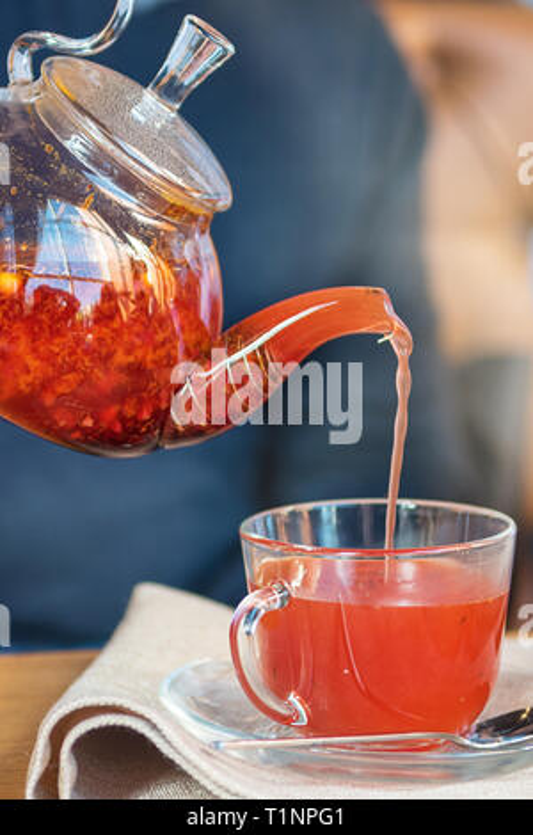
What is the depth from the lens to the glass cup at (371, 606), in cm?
61.7
